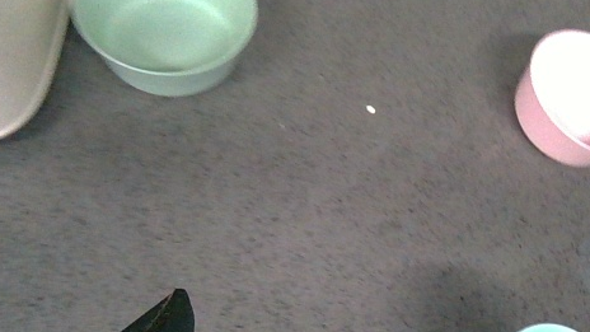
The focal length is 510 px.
### Tell me the end-effector-frame translation to the green bowl @ (164, 14). Report lengths in cm.
left by 14.5 / up by 0.2 / forward by 32.7

### is the pink bowl @ (586, 98) left of the jaws
(Y/N)
N.

### How far ahead of your fingertips is the pink bowl @ (586, 98), counting only the way the gripper faces (cm)? Digits only.
35.4

